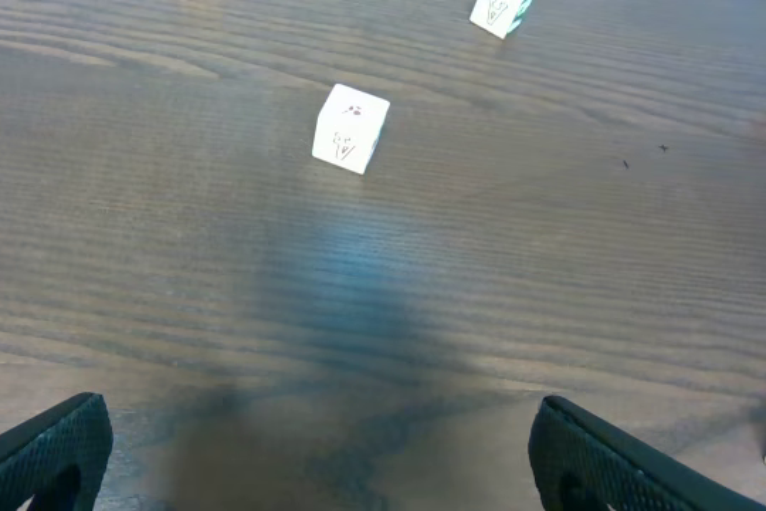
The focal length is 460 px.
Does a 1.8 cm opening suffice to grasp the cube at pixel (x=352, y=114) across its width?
Nope.
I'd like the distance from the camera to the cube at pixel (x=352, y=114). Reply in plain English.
The cube at pixel (x=352, y=114) sits about 23.0 cm away.
